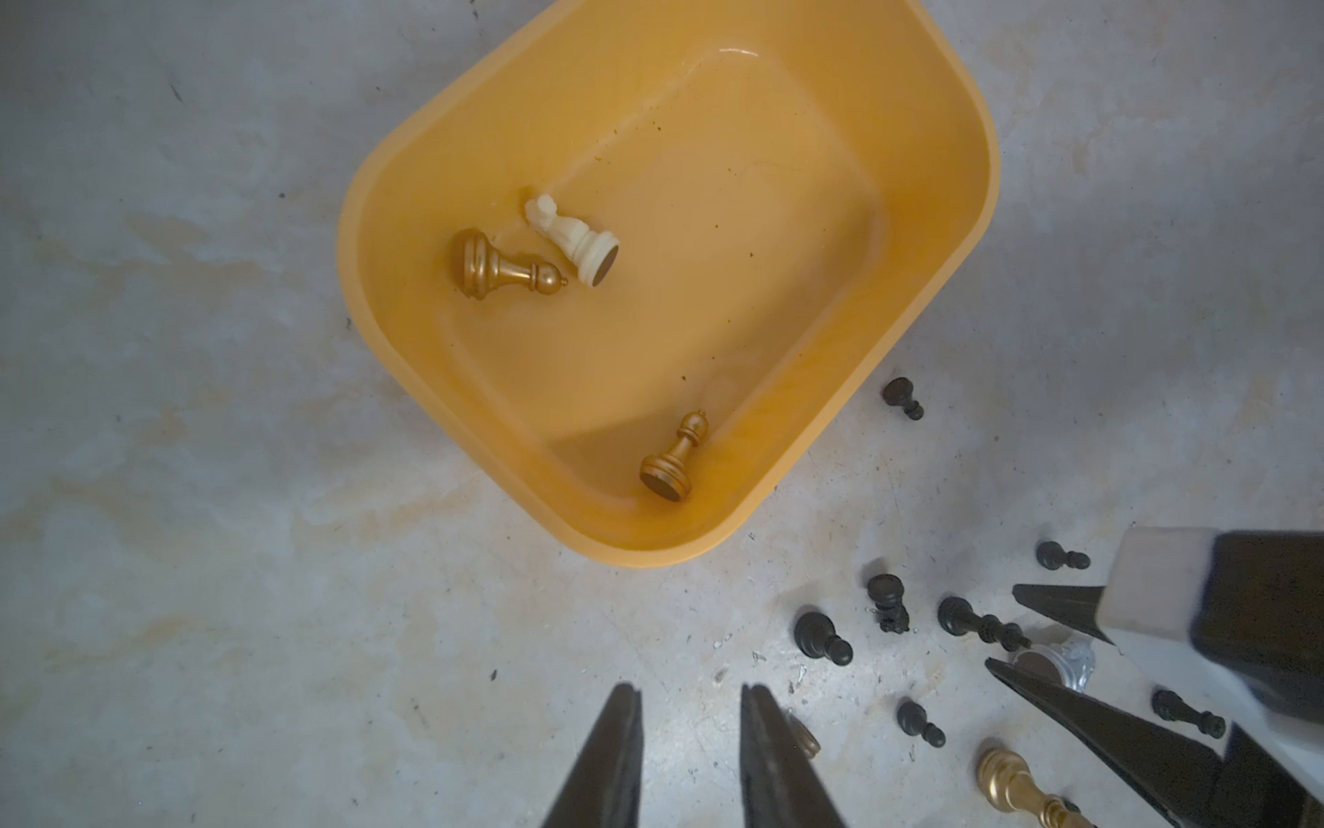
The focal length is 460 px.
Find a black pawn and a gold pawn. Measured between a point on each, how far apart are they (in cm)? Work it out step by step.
Black pawn: at (820, 642), depth: about 22.3 cm
Gold pawn: at (1009, 786), depth: about 24.0 cm
Difference across the image: about 13.0 cm
Depth difference = 24.0 - 22.3 = 1.7 cm
Straight-line distance = sqrt(difference across the image^2 + depth difference^2) = sqrt(13.0^2 + 1.7^2) = 13.1 cm
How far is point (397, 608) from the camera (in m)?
0.20
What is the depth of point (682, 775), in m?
0.22
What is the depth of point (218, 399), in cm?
18.5
